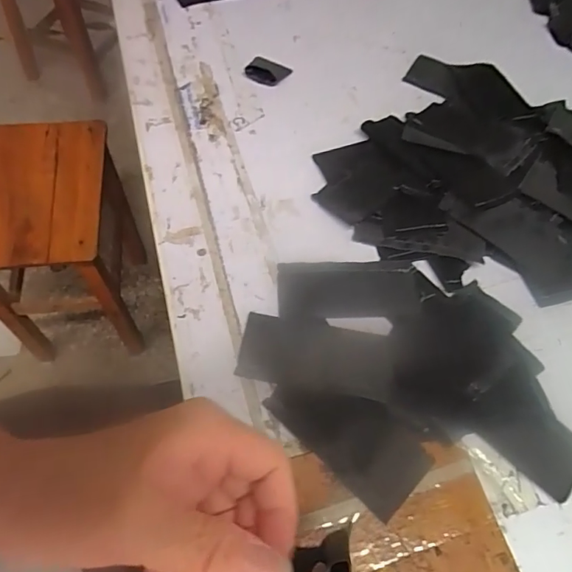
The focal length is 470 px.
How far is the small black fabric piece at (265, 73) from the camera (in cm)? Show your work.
Edges: (244, 69), (292, 72)
Real size ~ 5.3 cm
Size in the image = sqrt((292 - 244)**2 + (72 - 69)**2) = 48 px
Depth = focal length * real size / size in the image = 470 * 5.3 / 48 = 51.9 cm
